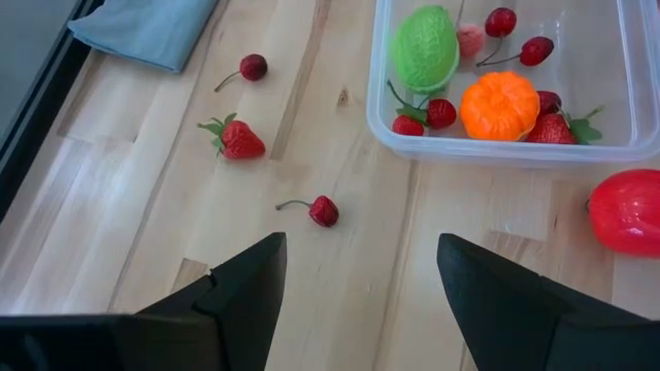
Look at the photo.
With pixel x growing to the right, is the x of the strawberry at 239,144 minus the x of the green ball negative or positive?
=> negative
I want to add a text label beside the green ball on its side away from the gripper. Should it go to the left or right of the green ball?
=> right
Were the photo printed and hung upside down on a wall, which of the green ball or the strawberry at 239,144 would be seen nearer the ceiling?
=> the strawberry
